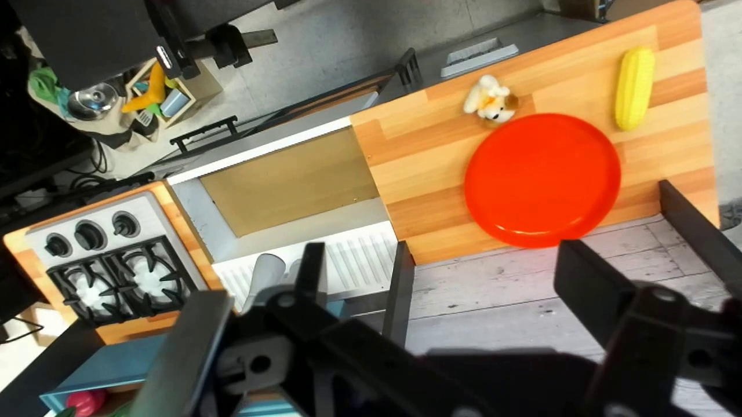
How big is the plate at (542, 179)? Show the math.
Physical span: about 18.1 cm
Edge pixels: (542, 113), (542, 248)
Span in the image = 248 - 113 = 135 px
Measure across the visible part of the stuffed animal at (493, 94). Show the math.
Physical span: about 4.3 cm
Edge pixels: (485, 119), (498, 81)
Span in the image = sqrt((498 - 485)^2 + (119 - 81)^2) = 40 px
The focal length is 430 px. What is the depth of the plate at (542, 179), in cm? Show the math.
Depth = focal length * physical span / span in the image = 430 * 18.1 / 135 = 57.7 cm
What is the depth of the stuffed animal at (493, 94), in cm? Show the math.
Depth = focal length * physical span / span in the image = 430 * 4.3 / 40 = 46.2 cm
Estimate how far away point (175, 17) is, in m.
0.422
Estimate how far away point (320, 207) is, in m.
0.750
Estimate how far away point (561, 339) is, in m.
0.449
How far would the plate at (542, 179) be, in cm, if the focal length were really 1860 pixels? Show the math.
Depth = focal length * physical span / span in the image = 1860 * 18.1 / 135 = 249.4 cm
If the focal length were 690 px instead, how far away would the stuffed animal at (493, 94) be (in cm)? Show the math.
Depth = focal length * physical span / span in the image = 690 * 4.3 / 40 = 74.2 cm
